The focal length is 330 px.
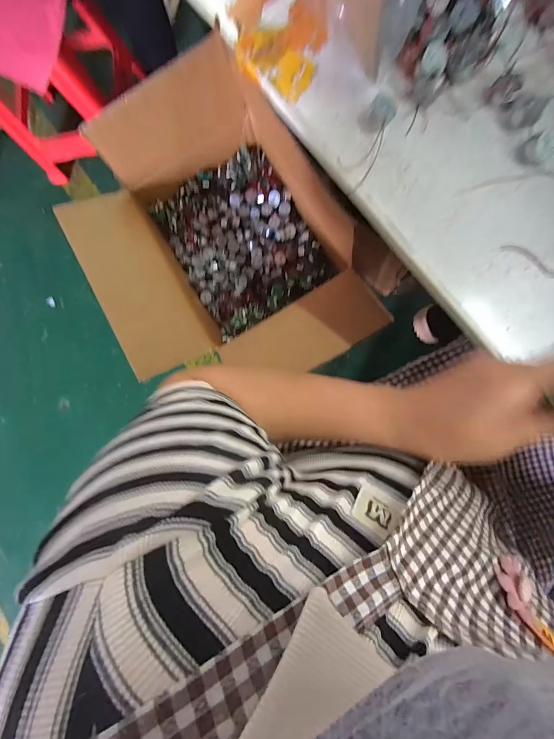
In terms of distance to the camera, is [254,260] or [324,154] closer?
[324,154]

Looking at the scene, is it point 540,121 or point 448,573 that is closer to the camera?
point 448,573

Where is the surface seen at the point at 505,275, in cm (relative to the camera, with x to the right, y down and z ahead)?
(20.3, -8.4, 29.3)

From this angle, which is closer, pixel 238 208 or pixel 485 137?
pixel 485 137

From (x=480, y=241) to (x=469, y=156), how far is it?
7.9 centimetres

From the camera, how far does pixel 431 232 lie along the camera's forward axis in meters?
0.304

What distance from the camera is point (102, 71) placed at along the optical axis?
1064 mm

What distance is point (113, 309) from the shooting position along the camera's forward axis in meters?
0.525

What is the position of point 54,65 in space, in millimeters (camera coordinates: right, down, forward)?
(-544, -743, 810)

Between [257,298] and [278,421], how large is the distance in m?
0.439

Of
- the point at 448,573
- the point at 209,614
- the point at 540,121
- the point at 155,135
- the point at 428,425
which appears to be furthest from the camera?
the point at 155,135

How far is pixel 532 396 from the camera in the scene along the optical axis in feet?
0.634

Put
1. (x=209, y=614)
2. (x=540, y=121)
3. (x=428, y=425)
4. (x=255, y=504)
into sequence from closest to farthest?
(x=209, y=614), (x=255, y=504), (x=428, y=425), (x=540, y=121)

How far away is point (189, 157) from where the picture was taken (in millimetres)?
619

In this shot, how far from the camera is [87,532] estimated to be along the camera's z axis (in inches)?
5.56

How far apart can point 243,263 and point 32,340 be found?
3.051ft

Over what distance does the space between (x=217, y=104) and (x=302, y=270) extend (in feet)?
0.985

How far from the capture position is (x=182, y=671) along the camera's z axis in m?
0.108

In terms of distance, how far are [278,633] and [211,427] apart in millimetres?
121

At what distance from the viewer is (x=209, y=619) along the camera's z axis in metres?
0.121

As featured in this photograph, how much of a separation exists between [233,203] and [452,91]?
1.440 ft

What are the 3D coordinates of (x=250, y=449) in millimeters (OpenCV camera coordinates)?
(-17, 50, 208)

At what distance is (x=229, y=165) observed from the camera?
65.6cm
